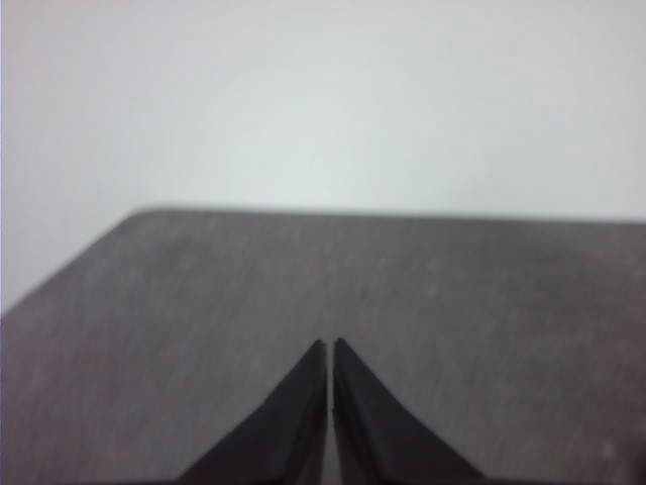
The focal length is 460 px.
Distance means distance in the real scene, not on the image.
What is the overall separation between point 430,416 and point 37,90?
0.702 m

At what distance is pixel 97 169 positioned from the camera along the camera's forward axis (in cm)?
72.2

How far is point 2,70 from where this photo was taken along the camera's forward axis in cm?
66.3

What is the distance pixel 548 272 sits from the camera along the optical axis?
573 millimetres

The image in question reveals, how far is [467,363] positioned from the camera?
392 mm

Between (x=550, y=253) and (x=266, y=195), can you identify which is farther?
(x=266, y=195)

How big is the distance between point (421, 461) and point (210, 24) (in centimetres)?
69.5

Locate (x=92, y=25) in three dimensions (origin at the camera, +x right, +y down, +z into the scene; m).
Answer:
(-0.335, -0.305, 0.647)

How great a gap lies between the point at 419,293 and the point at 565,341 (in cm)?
14.9

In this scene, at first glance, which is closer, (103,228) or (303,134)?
(303,134)

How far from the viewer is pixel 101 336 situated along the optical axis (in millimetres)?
413

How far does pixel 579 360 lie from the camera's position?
1.316ft

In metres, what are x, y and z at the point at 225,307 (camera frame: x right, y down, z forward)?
(-0.107, 0.066, 0.468)

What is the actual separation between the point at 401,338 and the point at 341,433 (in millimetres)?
329

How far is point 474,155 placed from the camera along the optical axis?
72.6cm

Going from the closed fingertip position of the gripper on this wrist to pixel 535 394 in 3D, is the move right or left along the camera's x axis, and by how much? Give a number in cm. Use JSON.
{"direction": "right", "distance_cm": 15.8}

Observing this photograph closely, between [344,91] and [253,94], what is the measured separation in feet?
0.444

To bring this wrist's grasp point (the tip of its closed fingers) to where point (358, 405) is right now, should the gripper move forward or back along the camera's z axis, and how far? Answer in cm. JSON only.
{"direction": "back", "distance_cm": 3.6}

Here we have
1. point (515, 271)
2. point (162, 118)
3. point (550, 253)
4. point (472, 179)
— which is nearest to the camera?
point (515, 271)

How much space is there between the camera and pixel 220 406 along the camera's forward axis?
335 mm

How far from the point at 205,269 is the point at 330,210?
26.8cm

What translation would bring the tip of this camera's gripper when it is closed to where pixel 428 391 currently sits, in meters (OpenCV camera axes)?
(0.075, 0.085, 0.233)

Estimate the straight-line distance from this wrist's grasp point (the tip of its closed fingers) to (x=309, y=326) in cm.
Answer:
31.9

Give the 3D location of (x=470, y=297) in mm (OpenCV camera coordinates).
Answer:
(154, 60, 504)

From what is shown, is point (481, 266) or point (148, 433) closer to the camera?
point (148, 433)

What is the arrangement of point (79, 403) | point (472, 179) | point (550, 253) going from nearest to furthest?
1. point (79, 403)
2. point (550, 253)
3. point (472, 179)

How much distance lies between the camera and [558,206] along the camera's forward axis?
762 mm
